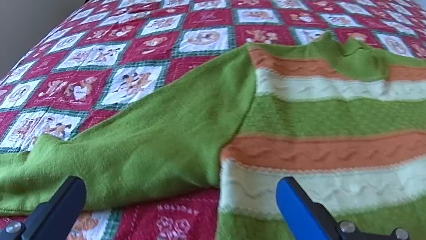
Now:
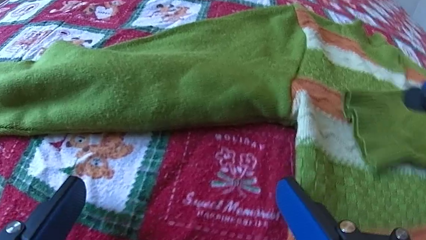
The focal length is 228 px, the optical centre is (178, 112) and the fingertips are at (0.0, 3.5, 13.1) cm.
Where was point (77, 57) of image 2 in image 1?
[52, 154]
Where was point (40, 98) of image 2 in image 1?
[34, 188]
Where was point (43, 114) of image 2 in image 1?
[37, 200]
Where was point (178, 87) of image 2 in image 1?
[122, 174]
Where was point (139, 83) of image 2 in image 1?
[93, 175]
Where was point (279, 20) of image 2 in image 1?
[232, 66]
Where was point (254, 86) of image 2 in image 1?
[185, 161]
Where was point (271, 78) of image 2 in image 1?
[204, 147]
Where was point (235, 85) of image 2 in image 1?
[167, 164]
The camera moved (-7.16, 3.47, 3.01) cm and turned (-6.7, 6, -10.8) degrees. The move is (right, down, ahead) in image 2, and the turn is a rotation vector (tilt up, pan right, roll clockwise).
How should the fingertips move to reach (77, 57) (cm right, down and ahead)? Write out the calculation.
In image 1: (52, 154)
Lens distortion: too large to triangulate
Depth ~ 15.7 cm
Right of the camera ~ -7.6 cm
Down from the camera ~ -4.2 cm
Offset = (right, down, depth) - fingertips = (-7.6, -4.2, 15.7) - (0.0, 3.5, 13.1) = (-7.6, -7.7, 2.6) cm
Would closing now pinch that exact spot? no
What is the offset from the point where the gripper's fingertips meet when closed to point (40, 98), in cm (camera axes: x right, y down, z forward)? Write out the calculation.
In image 1: (34, 188)
Lens distortion: too large to triangulate
Depth ~ 14.3 cm
Right of the camera ~ -9.9 cm
Down from the camera ~ -1.0 cm
Offset = (right, down, depth) - fingertips = (-9.9, -1.0, 14.3) - (0.0, 3.5, 13.1) = (-9.9, -4.5, 1.2) cm
Would closing now pinch that exact spot? no
